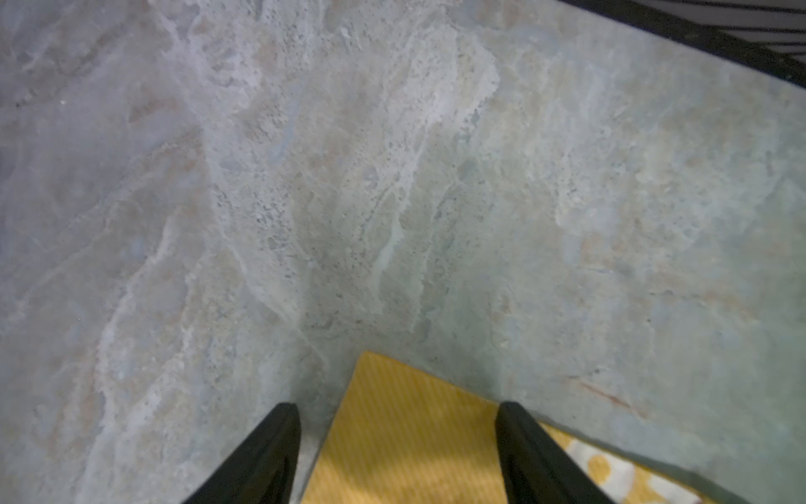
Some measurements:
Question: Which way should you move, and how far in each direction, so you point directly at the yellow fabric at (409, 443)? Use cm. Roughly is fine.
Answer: right: 0 / down: 1

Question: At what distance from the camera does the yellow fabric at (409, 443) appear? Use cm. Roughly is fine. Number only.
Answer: 10

